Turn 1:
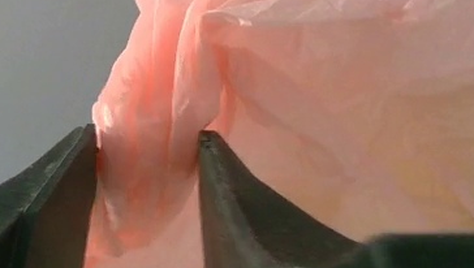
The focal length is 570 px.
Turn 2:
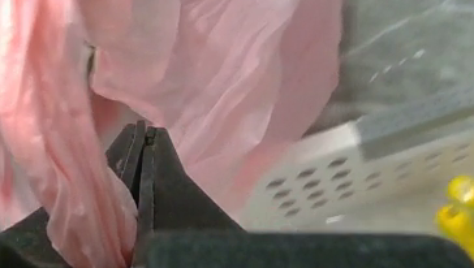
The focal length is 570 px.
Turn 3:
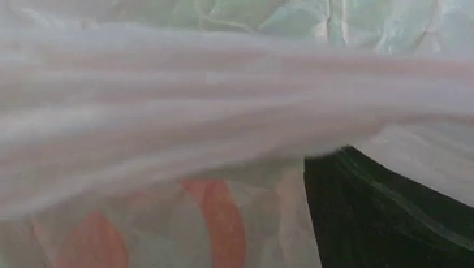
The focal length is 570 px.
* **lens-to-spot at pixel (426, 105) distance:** 17.2 centimeters
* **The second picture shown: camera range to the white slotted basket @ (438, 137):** 27.7 centimeters
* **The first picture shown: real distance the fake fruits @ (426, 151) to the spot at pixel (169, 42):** 9.0 centimeters
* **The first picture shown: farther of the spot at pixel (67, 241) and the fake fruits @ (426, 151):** the fake fruits @ (426, 151)
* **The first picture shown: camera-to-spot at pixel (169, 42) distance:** 15.6 centimeters
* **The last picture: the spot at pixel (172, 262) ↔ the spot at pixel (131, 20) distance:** 8.2 centimeters
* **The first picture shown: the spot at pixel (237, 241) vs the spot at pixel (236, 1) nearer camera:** the spot at pixel (237, 241)
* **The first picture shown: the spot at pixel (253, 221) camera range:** 8.7 centimeters
